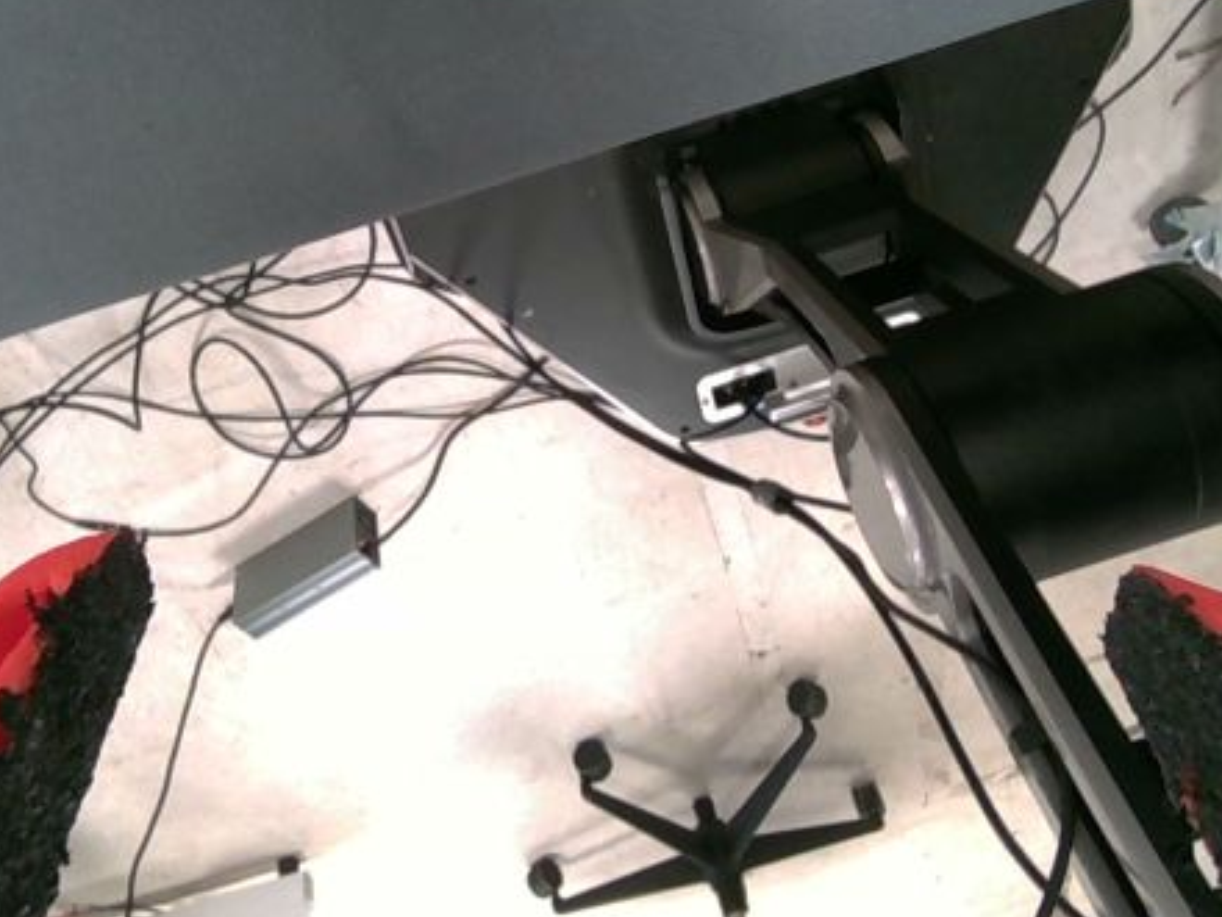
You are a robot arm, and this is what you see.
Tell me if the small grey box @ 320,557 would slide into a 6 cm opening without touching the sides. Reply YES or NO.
NO.
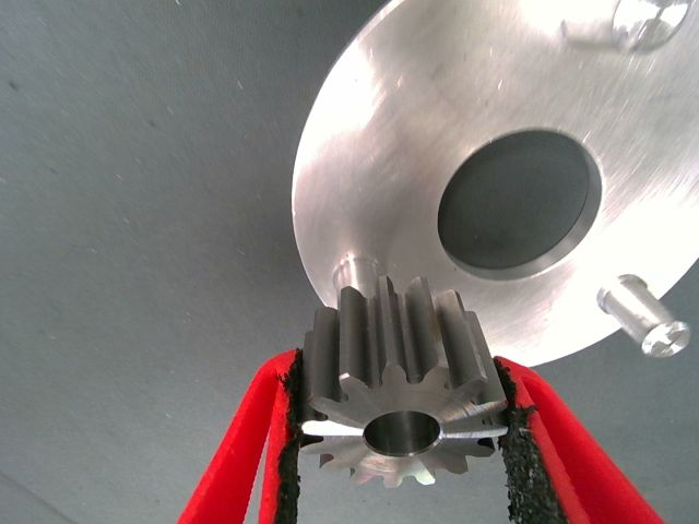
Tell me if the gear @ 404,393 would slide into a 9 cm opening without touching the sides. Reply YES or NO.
YES.
